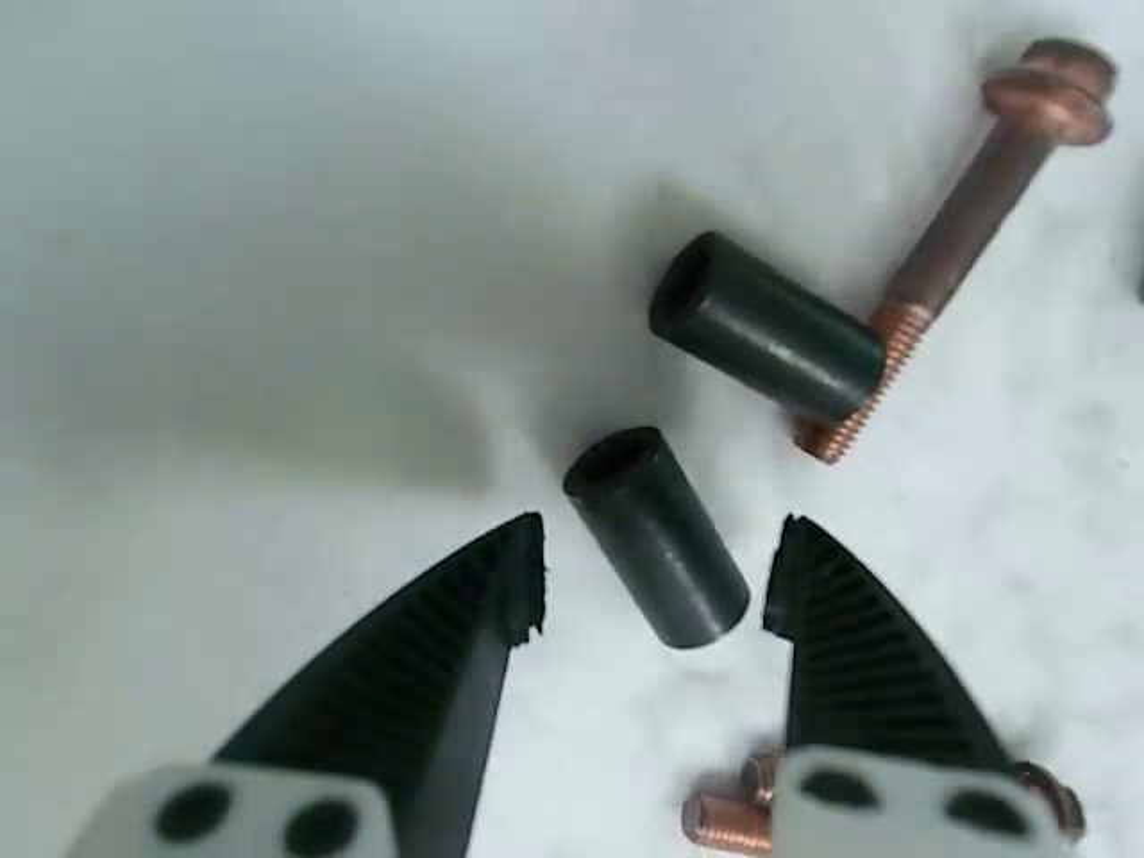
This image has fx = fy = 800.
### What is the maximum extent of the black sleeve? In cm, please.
4 cm

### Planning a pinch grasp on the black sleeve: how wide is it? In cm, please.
2 cm

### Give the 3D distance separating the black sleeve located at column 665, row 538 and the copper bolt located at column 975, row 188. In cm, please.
9 cm

